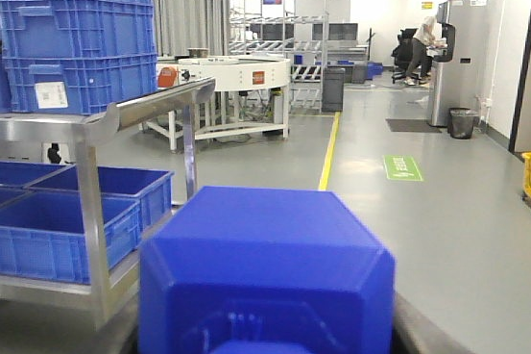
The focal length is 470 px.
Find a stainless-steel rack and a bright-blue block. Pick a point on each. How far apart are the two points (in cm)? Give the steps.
Stainless-steel rack: at (84, 132), depth ≈ 121.6 cm
Bright-blue block: at (251, 265), depth ≈ 8.1 cm
Difference across the image ≈ 47.7 cm
Depth difference = 121.6 - 8.1 = 113.5 cm
Straight-line distance = sqrt(difference across the image^2 + depth difference^2) = sqrt(47.7^2 + 113.5^2) = 123.1 cm
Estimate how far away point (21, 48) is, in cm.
138.7
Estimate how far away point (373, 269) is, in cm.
8.1
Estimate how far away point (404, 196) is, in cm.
336.2
